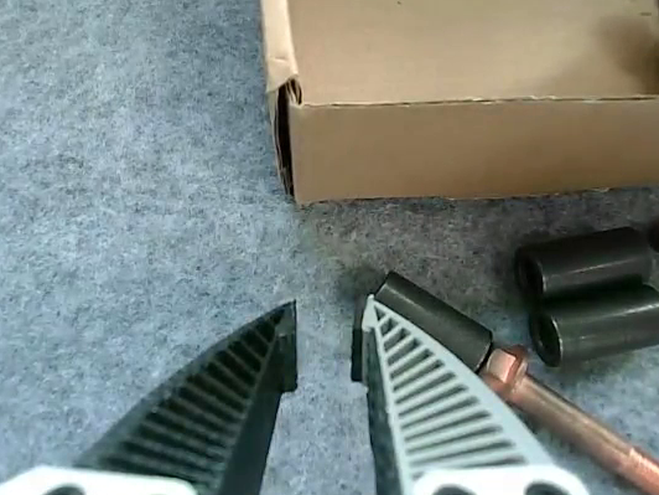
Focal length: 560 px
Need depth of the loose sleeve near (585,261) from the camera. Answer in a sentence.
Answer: The depth of the loose sleeve near (585,261) is 16.0 centimetres.
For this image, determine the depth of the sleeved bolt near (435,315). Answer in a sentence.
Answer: The sleeved bolt near (435,315) lies at roughly 15.5 centimetres from the camera.
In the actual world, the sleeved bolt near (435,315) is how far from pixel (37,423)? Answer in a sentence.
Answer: Going straight from the sleeved bolt near (435,315) to pixel (37,423) covers 11.5 centimetres.
